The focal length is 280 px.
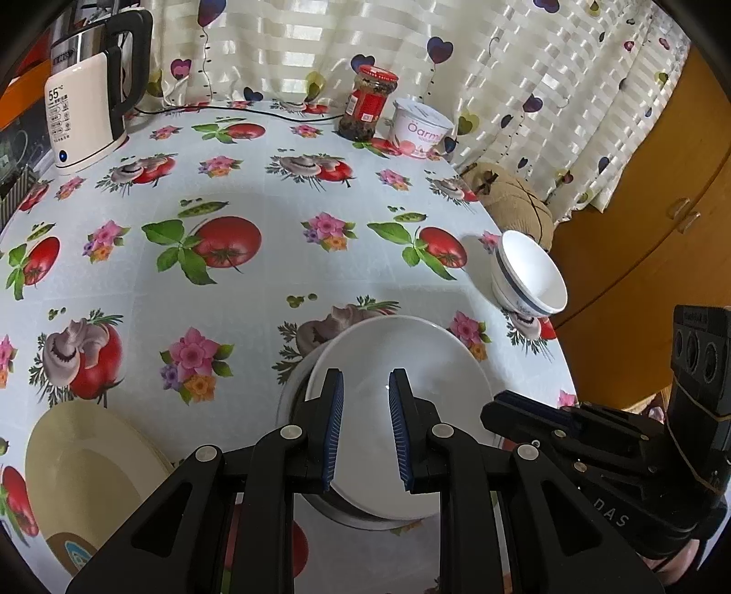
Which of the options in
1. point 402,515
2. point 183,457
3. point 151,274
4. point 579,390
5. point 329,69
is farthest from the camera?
point 579,390

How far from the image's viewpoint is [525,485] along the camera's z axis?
0.052 meters

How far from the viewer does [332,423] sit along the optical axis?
87mm

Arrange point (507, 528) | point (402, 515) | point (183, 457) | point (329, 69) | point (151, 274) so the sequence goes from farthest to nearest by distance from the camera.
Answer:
point (329, 69) → point (151, 274) → point (183, 457) → point (402, 515) → point (507, 528)

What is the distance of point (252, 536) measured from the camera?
4.0 cm

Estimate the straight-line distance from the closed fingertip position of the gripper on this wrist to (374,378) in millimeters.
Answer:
45

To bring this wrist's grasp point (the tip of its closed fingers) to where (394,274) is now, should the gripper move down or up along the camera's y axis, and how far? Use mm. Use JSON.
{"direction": "up", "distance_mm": 67}

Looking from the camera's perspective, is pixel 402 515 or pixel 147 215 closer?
pixel 402 515

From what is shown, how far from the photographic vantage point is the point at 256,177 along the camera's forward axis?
0.295 metres

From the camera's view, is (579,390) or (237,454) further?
(579,390)

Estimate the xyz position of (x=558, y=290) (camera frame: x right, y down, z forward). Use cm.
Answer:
(24.0, -2.0, 28.6)

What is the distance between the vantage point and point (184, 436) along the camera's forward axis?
0.146m

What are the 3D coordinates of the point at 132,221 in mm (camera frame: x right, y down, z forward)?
(-240, -89, 209)

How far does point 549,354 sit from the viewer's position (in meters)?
0.297

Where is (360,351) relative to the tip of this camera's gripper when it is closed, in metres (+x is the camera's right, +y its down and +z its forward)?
(-0.002, -0.009, 0.030)

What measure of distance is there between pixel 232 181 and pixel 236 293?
0.521 feet

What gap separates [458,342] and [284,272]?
0.156m

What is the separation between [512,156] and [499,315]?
679 mm

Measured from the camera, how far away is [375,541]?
14.6 centimetres

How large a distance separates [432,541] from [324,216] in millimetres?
323

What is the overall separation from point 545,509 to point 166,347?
9.06 inches

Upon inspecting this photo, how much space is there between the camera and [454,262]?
1.054 ft

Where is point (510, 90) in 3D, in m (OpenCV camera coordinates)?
(0.335, -0.495, 0.433)

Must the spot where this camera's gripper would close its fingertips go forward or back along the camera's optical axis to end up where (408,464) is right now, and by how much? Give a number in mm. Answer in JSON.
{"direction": "back", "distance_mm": 61}

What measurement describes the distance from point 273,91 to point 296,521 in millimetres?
630

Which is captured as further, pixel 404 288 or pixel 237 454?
pixel 404 288

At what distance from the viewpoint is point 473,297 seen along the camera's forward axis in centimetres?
30.0
